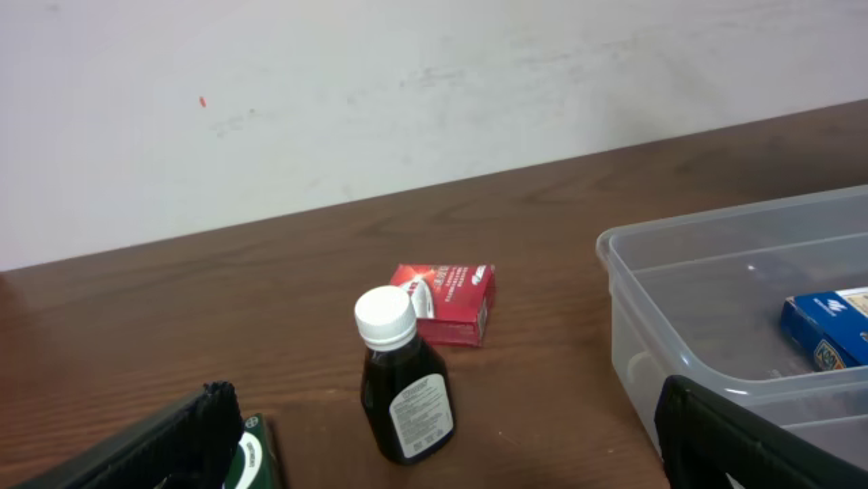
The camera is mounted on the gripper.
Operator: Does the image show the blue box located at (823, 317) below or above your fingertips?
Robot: Above
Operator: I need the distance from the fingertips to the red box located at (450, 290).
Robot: 25.5 cm
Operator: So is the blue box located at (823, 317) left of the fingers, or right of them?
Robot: Right
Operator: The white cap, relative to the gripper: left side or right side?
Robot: Left
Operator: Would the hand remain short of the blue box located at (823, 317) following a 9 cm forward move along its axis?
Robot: Yes
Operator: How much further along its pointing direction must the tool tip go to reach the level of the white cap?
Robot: 11.4 cm
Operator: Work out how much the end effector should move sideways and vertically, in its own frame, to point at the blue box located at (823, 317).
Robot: Right 23.7 cm / down 8.5 cm
